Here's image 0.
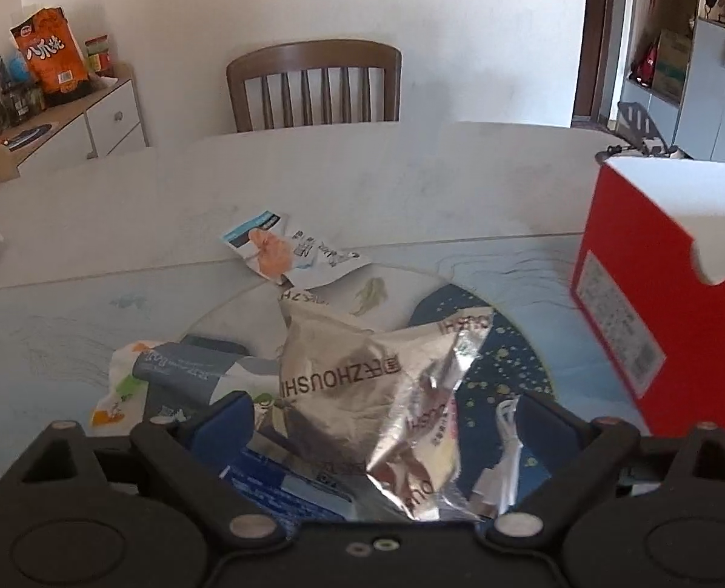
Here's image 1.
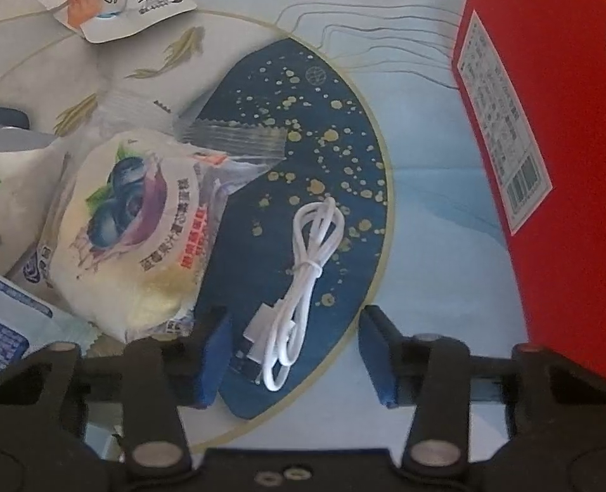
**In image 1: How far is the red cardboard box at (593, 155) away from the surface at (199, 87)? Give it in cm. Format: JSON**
{"estimate_cm": 18.2}

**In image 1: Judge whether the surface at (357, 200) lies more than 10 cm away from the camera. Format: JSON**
{"estimate": true}

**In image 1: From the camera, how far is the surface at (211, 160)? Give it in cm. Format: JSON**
{"estimate_cm": 15.4}

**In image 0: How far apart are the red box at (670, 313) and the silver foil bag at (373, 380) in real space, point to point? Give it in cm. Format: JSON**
{"estimate_cm": 16.5}

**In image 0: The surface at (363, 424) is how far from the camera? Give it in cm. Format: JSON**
{"estimate_cm": 13.4}

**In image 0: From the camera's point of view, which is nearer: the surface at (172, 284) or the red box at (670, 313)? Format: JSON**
{"estimate": "red box at (670, 313)"}

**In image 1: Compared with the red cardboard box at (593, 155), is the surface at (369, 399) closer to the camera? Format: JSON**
{"estimate": false}

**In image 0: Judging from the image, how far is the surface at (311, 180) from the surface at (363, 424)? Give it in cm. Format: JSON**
{"estimate_cm": 36.8}

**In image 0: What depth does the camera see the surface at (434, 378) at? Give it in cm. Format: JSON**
{"estimate_cm": 13.7}

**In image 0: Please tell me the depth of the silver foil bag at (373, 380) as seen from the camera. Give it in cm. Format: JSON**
{"estimate_cm": 13.9}

